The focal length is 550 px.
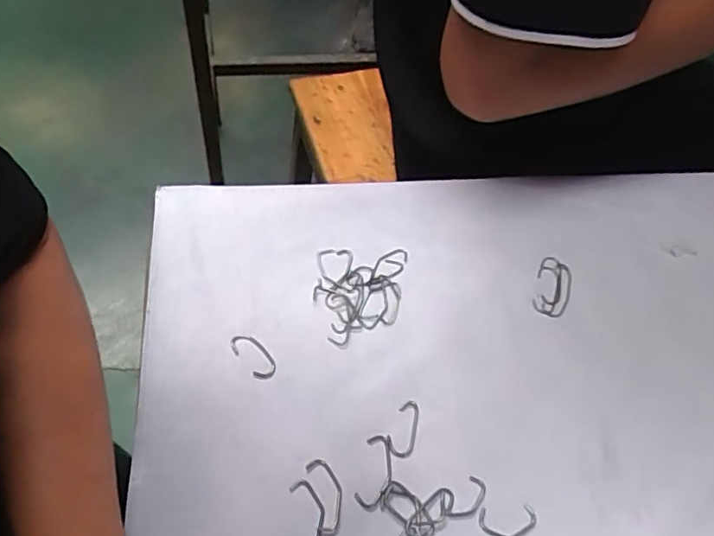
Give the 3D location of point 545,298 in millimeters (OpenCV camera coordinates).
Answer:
(132, 22, 402)

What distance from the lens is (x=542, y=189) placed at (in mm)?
463

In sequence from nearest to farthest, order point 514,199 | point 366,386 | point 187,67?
1. point 366,386
2. point 514,199
3. point 187,67

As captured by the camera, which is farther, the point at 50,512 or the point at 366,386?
the point at 366,386

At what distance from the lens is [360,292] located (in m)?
0.387

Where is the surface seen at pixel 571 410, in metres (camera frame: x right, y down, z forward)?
(0.136, 0.091, 0.358)

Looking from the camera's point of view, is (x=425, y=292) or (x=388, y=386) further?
(x=425, y=292)

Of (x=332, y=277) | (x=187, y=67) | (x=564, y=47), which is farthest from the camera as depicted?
(x=187, y=67)

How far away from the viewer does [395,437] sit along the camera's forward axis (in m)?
0.332

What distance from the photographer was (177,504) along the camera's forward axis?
29.4 centimetres

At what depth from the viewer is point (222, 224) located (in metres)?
0.412

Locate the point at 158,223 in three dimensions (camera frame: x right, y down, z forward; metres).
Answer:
(-0.147, -0.033, 0.403)

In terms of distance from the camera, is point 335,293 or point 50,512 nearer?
point 50,512

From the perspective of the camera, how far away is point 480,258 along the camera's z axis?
409 millimetres

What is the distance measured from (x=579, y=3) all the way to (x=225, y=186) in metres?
0.261

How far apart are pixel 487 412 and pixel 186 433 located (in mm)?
185

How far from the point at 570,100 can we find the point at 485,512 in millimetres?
258

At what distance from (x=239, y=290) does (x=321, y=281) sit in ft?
0.189

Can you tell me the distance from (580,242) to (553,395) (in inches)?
5.01

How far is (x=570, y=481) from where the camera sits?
0.330 m

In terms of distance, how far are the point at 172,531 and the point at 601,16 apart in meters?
0.367

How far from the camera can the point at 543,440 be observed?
0.342m

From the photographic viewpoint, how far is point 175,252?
1.276 ft
